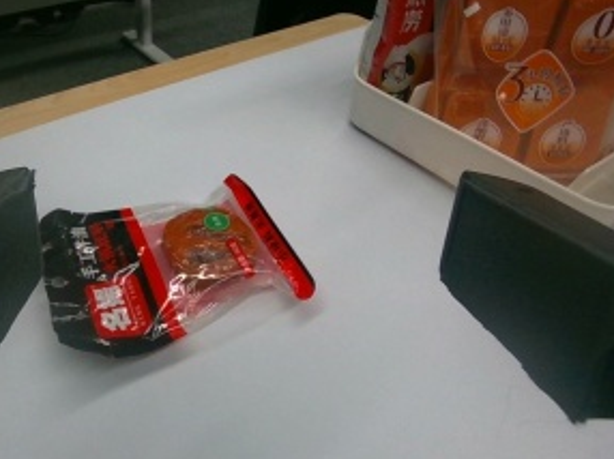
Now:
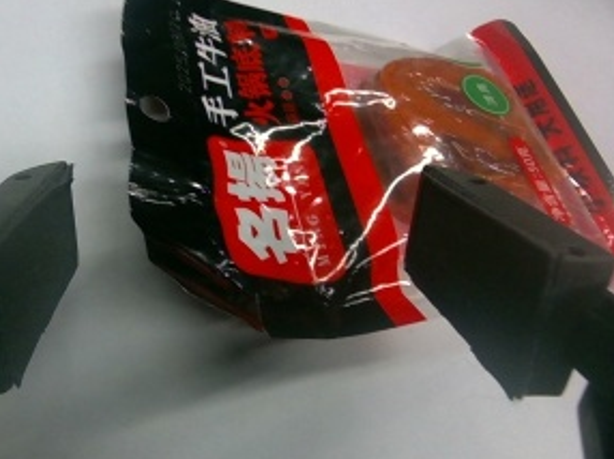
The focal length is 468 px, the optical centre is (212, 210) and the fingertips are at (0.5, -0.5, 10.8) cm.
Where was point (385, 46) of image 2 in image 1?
[170, 210]
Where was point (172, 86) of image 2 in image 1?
[66, 269]
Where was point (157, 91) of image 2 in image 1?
[59, 273]
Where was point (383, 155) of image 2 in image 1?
[166, 268]
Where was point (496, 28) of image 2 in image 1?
[231, 179]
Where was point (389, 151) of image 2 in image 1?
[169, 265]
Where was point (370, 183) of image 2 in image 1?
[161, 283]
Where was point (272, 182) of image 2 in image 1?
[118, 296]
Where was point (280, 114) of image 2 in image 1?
[119, 264]
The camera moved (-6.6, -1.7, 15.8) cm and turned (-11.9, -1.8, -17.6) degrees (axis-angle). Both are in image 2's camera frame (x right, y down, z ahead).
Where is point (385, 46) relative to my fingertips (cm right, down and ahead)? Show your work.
In image 1: (170, 210)
Lens distortion: small
Without the rotation = (170, 210) rotated by (11.9, 1.8, 17.6) degrees = (201, 102)
Disparity in x = 201 − 385 = -184 px
Pixels from centre = 201 − 212 = -11 px
Depth = (focal length × move right − pixels from centre × move ahead) / disparity = (468 × (-6.6) − (-11) × 15.8) / (-184) = (-3088.8 − (-173.8)) / (-184) = -2915 / (-184) = 15.8 cm
Right of the camera = (x − centre x) × depth / focal length = (385 − 212) × 15.8 / 468 = 5.8 cm
Down from the camera = (y − centre y) × depth / focal length = (46 − 210) × 15.8 / 468 = -5.5 cm
Offset = (right, down, depth) − fingertips = (5.8, -5.5, 15.8) − (0.5, -0.5, 10.8) = (5.3, -5.0, 5.0) cm
Between the fingers? no
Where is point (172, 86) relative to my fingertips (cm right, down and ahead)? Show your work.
In image 1: (66, 269)
Lens distortion: small
Without the rotation = (66, 269) rotated by (11.9, 1.8, 17.6) degrees = (85, 128)
Disparity in x = 85 − 172 = -87 px
Pixels from centre = 85 − 212 = -127 px
Depth = (focal length × move right − pixels from centre × move ahead) / disparity = (468 × (-6.6) − (-127) × 15.8) / (-87) = (-3088.8 − (-2006.6)) / (-87) = -1082.2 / (-87) = 12.4 cm
Right of the camera = (x − centre x) × depth / focal length = (172 − 212) × 12.4 / 468 = -1.1 cm
Down from the camera = (y − centre y) × depth / focal length = (86 − 210) × 12.4 / 468 = -3.3 cm
Offset = (right, down, depth) − fingertips = (-1.1, -3.3, 12.4) − (0.5, -0.5, 10.8) = (-1.6, -2.8, 1.6) cm
Between the fingers? no
